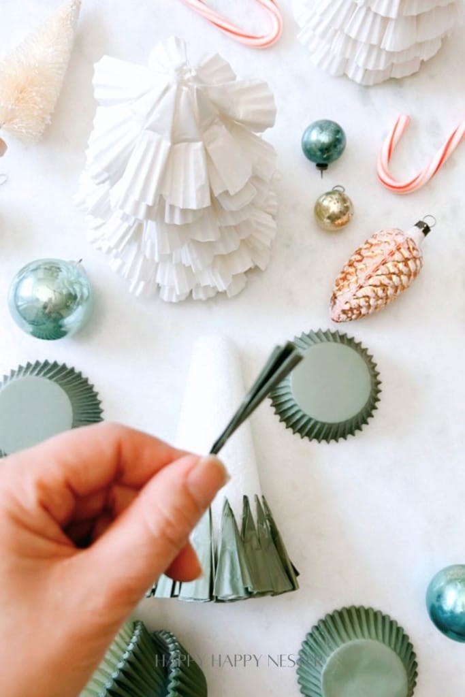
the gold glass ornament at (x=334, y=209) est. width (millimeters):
23
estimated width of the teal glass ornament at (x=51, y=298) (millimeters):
49
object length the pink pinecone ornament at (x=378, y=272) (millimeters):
79
